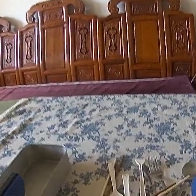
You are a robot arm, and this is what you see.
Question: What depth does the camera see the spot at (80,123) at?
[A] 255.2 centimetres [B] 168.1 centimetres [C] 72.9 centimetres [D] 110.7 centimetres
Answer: C

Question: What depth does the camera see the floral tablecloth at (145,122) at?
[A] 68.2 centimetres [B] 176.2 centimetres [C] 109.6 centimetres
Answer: A

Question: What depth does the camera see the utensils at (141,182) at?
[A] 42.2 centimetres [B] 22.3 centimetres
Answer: A

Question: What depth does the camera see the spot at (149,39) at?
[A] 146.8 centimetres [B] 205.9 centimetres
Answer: A

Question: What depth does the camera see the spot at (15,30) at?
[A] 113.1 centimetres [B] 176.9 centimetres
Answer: B

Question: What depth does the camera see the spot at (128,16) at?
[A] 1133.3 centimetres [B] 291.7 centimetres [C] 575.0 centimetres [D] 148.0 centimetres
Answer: D

